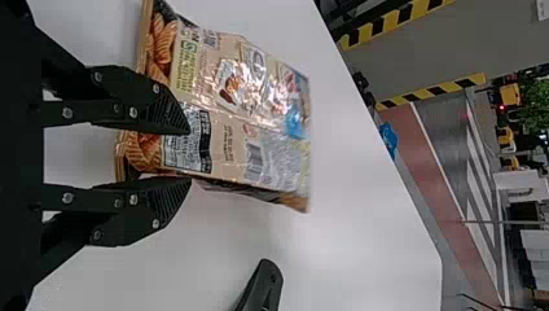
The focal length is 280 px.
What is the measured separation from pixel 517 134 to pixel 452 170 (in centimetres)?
456.4

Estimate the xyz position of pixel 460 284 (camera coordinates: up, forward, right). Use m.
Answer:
(-1.741, 3.725, 2.424)

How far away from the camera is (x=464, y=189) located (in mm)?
4609

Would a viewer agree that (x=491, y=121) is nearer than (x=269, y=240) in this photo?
No

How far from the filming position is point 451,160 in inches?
169.83

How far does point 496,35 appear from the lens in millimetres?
1705

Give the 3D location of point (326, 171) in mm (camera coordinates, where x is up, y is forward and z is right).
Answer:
(-34, 557, 95)

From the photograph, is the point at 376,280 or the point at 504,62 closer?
the point at 376,280

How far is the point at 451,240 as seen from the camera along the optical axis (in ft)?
12.161

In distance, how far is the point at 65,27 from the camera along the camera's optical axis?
0.289 meters

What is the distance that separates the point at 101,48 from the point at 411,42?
2077mm

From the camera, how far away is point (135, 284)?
0.294 meters

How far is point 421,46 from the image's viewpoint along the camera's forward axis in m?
1.921

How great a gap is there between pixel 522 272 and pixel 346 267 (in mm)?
8664

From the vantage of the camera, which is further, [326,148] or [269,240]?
[326,148]

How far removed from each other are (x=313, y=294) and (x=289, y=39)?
0.472m

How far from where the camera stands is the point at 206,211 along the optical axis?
1.200ft
